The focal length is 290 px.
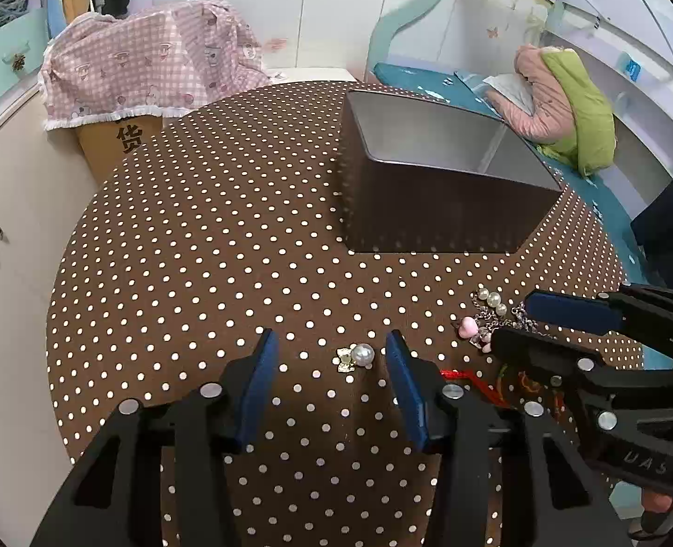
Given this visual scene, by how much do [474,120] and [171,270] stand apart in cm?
25.2

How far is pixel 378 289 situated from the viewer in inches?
6.54

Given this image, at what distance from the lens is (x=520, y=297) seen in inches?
6.87

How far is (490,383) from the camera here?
140 mm

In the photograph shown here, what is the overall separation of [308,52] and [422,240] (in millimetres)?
1488

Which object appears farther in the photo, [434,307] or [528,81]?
[528,81]

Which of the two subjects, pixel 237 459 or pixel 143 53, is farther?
pixel 143 53

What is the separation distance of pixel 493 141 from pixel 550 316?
16.6 cm

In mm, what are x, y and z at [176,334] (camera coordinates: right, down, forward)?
(-87, 34, 135)

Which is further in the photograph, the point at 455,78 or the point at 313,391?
the point at 455,78

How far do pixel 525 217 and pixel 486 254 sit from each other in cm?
4.3

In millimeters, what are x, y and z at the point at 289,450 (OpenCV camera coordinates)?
(-21, 82, 112)

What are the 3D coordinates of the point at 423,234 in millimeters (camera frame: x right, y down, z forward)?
(54, -24, 170)

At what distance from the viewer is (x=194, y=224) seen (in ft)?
0.580

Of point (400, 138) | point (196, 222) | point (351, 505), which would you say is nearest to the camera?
point (351, 505)

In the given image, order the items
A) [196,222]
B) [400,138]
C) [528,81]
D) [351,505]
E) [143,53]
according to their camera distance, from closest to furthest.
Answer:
[351,505]
[196,222]
[400,138]
[143,53]
[528,81]

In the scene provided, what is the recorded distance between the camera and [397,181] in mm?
133

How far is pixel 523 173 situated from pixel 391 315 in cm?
15.8

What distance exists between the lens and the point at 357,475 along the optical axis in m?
0.109

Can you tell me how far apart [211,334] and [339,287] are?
0.076 m

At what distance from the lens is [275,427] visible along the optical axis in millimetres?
118

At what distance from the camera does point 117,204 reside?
180 millimetres

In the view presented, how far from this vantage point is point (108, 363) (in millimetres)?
117
